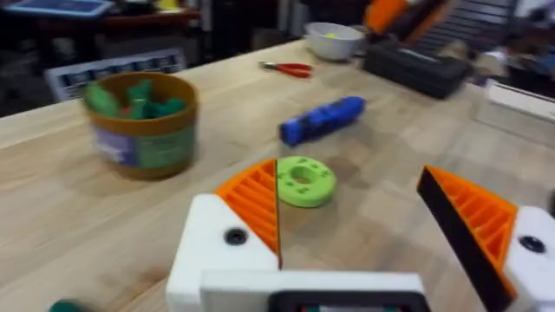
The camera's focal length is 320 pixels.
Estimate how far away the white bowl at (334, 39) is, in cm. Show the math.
True span ~ 14.3 cm
Edge pixels: (305, 37), (358, 46)
Span in pixels = sqrt((358 - 305)**2 + (46 - 37)**2) = 54 px
Distance from the camera = focal length * true span / span in pixels = 320 * 14.3 / 54 = 84.7 cm
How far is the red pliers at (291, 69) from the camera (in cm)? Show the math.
True span ~ 10.7 cm
Edge pixels: (267, 68), (310, 71)
Span in pixels = sqrt((310 - 267)**2 + (71 - 68)**2) = 43 px
Distance from the camera = focal length * true span / span in pixels = 320 * 10.7 / 43 = 79.6 cm
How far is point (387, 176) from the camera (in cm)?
48.8
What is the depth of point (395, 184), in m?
0.48
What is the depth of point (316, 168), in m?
0.45
